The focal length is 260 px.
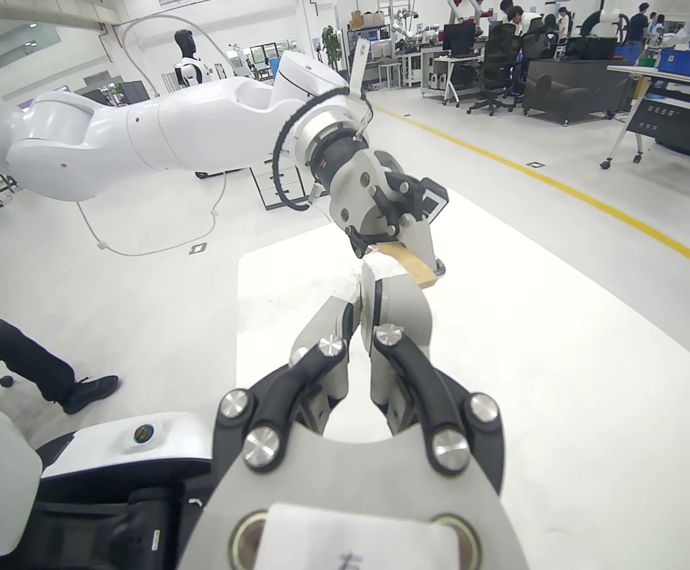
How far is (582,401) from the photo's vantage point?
0.936 feet

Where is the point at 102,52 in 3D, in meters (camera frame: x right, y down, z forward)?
(-4.576, -4.148, 4.180)

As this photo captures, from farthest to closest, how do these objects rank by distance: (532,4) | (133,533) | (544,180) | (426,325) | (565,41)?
(532,4)
(565,41)
(544,180)
(133,533)
(426,325)

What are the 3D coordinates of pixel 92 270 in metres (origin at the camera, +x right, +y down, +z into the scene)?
(-2.206, -0.031, 2.095)

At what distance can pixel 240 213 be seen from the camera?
8.645 feet

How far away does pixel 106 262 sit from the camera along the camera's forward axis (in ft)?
7.083

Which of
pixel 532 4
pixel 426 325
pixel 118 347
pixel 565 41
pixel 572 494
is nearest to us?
pixel 426 325

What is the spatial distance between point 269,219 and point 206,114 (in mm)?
2300

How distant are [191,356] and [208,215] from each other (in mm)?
1834

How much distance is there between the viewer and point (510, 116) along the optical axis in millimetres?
3830

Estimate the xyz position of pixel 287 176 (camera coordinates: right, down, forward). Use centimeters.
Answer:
(-56.0, -93.7, 247.9)

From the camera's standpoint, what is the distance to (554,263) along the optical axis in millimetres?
454

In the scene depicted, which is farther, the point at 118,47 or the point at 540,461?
the point at 118,47

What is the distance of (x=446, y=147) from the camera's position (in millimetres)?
3117

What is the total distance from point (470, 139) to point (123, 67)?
6452mm

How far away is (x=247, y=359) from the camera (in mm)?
425

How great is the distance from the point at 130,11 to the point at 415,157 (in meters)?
6.130

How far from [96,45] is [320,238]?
707.1 cm

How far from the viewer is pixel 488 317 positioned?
15.64 inches

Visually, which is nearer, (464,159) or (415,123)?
(464,159)

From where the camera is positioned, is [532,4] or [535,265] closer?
[535,265]

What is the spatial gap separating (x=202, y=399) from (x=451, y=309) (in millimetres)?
1273

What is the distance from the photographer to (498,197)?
2.068 metres
